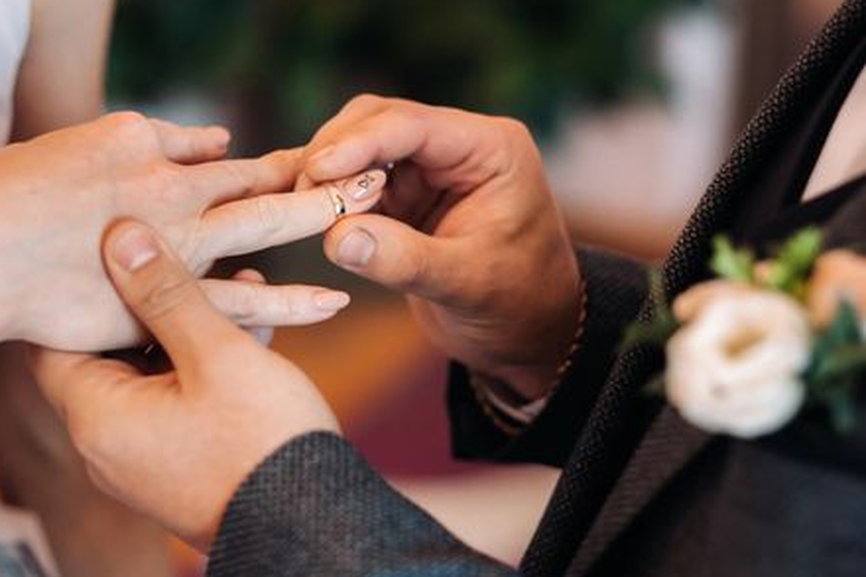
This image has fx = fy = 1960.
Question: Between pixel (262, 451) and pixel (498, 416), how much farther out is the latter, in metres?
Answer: Just about 0.184 meters.

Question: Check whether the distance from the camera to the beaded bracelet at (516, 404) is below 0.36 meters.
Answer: No.

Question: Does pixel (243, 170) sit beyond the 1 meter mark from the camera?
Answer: No.

